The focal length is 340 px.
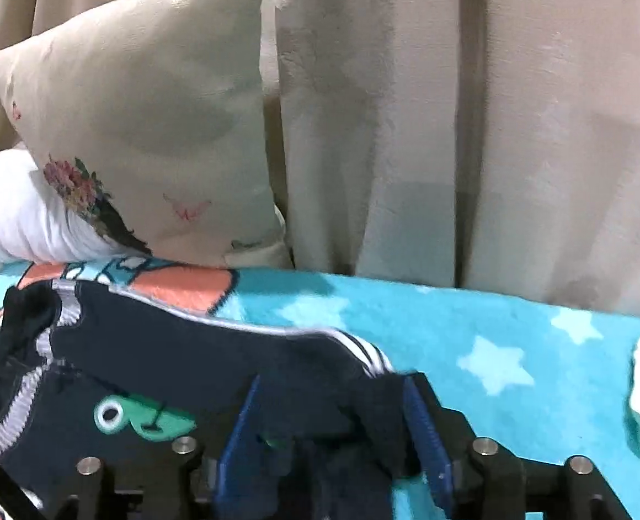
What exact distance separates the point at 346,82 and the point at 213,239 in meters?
0.18

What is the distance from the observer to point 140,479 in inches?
2.31

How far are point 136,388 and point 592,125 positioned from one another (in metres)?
0.39

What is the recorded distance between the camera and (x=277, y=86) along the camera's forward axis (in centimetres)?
22.7

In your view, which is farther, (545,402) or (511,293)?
(511,293)

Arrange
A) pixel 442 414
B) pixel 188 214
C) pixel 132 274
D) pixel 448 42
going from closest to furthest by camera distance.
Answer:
pixel 442 414 < pixel 448 42 < pixel 188 214 < pixel 132 274

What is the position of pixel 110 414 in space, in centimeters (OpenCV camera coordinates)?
(-16.9, 11.8, 21.2)

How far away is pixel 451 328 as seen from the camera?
256 mm

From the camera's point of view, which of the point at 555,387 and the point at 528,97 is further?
the point at 555,387

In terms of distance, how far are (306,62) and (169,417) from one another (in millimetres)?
270

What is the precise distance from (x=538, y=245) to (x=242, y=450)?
27.8 centimetres

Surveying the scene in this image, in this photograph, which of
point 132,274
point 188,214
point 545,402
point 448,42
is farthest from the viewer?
point 132,274

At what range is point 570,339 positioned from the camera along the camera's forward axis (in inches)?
9.15

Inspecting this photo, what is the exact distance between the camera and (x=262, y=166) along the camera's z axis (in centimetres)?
25.1

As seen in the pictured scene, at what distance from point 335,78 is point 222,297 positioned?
0.21 meters

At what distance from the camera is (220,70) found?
17.4cm

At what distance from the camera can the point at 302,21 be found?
18.8 centimetres

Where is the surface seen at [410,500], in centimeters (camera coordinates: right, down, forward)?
(5.3, 14.2, 15.9)

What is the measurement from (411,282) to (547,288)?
0.14 m

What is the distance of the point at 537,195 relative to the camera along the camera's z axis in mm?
223

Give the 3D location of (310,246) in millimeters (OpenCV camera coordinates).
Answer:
(-9, -13, 334)

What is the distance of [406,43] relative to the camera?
178 mm

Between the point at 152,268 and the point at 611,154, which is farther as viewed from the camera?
the point at 152,268
